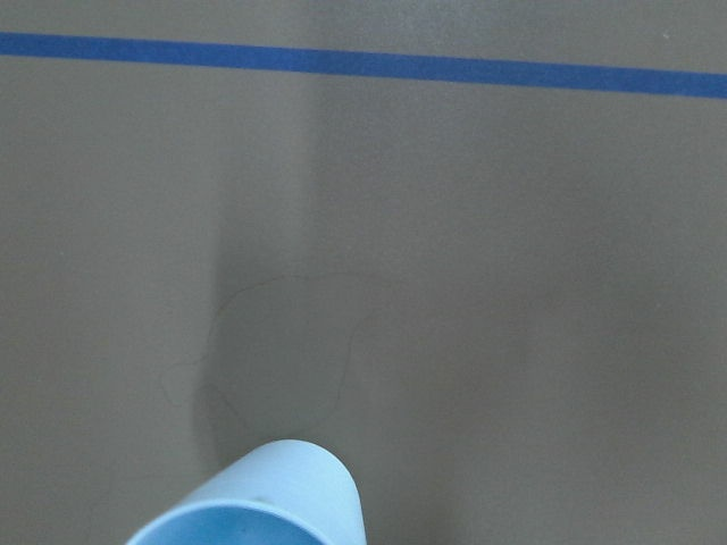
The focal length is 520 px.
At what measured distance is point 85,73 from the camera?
9.04 inches

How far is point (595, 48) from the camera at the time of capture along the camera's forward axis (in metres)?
0.22

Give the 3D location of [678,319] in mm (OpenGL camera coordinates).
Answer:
(131, -20, -217)

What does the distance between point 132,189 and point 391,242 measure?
11.6cm

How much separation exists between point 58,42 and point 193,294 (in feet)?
0.41

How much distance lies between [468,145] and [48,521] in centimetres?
24.9

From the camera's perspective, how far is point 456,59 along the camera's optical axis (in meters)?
0.22

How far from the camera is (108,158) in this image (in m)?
0.23

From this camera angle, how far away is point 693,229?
0.22 meters

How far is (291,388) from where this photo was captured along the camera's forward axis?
0.23 meters

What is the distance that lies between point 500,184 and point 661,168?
0.07 meters

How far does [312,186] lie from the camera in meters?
0.23

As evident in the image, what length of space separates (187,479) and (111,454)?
0.117ft

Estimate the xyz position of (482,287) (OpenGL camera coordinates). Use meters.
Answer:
(0.050, -0.007, -0.222)

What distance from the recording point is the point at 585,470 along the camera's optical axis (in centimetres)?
22.0

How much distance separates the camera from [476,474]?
0.22 meters

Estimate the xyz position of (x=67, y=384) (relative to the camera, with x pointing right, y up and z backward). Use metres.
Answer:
(-0.131, -0.050, -0.232)

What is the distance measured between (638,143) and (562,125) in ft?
0.10
